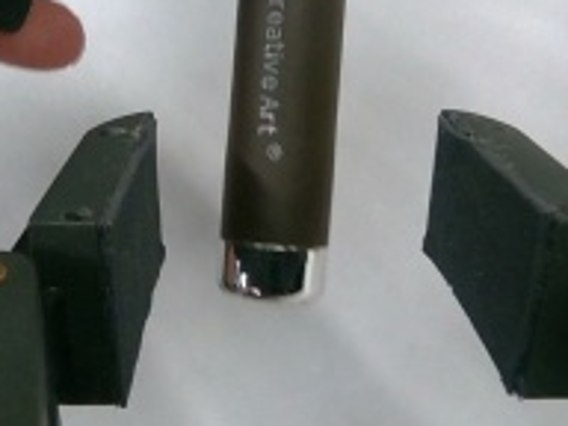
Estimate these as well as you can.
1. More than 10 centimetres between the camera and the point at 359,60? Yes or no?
Yes
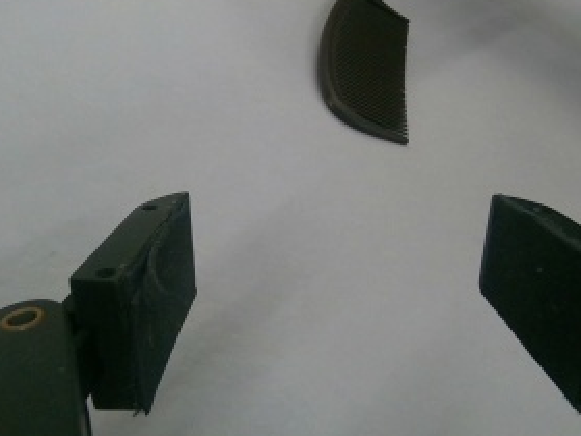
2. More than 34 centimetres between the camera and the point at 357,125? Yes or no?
No
